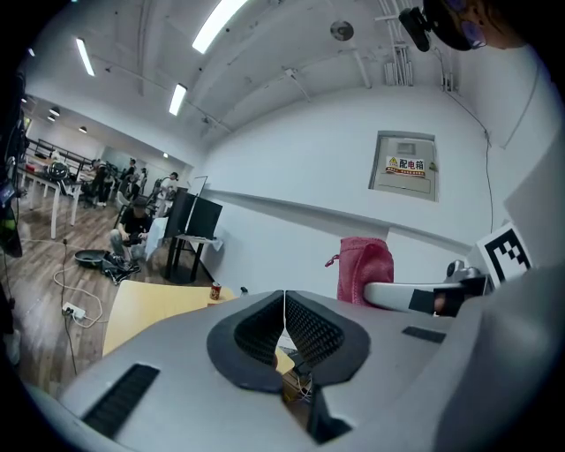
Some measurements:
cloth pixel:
[365, 268]
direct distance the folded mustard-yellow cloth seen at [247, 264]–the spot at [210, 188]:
Not in the image
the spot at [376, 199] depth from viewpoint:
0.77 m
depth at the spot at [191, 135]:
3.30 m
